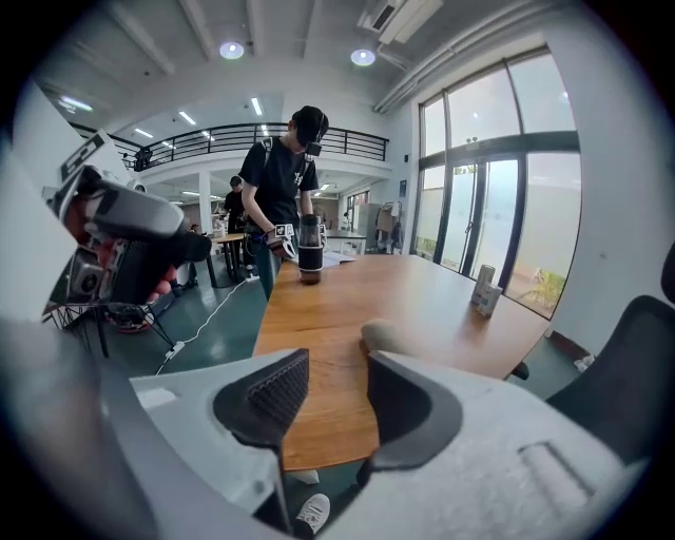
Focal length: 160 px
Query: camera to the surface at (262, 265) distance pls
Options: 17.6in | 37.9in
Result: 37.9in
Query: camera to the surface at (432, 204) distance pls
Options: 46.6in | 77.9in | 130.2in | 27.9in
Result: 130.2in
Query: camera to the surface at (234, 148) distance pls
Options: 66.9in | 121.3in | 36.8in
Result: 121.3in
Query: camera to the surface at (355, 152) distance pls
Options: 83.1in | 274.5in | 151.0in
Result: 151.0in
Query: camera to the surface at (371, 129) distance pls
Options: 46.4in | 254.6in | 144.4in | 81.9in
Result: 144.4in
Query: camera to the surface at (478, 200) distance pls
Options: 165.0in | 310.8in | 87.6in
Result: 87.6in
